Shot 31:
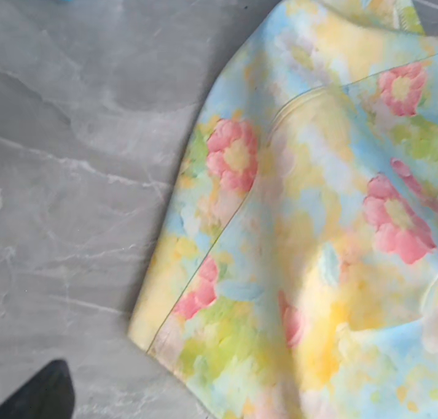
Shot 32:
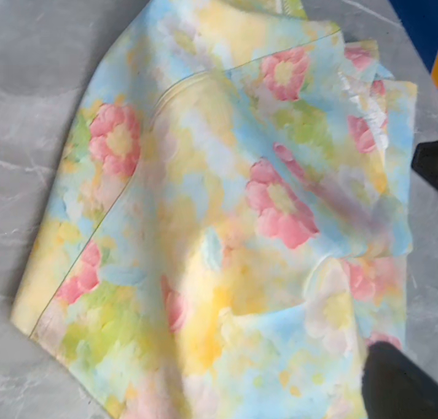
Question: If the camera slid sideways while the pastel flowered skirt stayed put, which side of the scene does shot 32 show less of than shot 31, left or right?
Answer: left

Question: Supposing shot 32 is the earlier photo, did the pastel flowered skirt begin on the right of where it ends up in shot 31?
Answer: no

